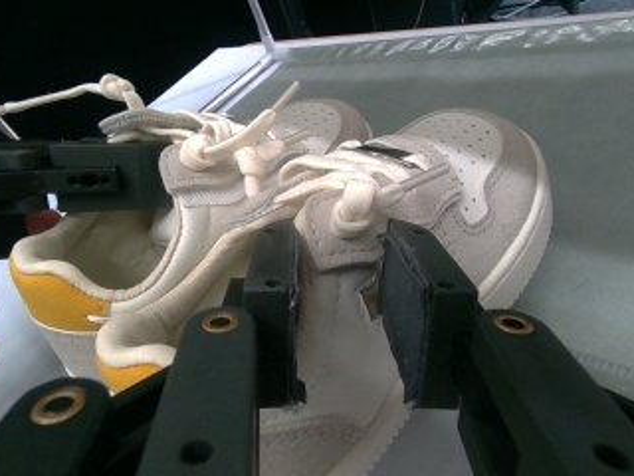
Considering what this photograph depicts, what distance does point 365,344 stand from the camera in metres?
0.097

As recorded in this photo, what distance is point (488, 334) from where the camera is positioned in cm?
6.6

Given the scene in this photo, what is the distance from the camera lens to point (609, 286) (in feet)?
0.536

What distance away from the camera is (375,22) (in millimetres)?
1211

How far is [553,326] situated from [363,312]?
0.320 ft

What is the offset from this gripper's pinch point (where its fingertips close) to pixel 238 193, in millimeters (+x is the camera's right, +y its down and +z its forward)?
(-27, -20, 13)

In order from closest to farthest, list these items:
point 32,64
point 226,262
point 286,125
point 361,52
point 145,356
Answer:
point 145,356, point 226,262, point 286,125, point 361,52, point 32,64

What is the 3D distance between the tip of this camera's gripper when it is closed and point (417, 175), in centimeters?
3.2

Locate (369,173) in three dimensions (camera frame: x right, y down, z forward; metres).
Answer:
(0.014, -0.017, 0.113)

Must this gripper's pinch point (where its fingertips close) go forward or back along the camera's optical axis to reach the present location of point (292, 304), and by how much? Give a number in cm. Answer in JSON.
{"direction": "back", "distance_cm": 4.0}

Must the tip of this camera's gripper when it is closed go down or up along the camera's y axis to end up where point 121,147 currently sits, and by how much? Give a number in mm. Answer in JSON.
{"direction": "up", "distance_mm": 35}

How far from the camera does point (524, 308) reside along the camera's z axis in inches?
6.57

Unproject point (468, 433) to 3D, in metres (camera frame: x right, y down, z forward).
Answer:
(0.025, 0.032, 0.071)

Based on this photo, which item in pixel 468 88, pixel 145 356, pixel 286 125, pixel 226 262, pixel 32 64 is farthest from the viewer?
pixel 32 64

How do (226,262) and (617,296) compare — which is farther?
(617,296)

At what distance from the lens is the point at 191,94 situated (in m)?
0.472

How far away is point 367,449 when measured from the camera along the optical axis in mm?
100

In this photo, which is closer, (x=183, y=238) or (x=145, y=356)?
(x=145, y=356)

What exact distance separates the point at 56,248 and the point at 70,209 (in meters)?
0.015

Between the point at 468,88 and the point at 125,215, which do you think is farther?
the point at 468,88

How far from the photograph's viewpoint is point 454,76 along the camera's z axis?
12.08 inches

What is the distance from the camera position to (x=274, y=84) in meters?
0.407

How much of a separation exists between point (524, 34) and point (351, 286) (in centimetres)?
29.6

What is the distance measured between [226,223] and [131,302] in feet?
0.106

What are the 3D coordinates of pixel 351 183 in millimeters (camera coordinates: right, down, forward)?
(8, -12, 96)

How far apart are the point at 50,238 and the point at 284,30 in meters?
1.279

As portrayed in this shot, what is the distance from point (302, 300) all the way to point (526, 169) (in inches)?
3.49
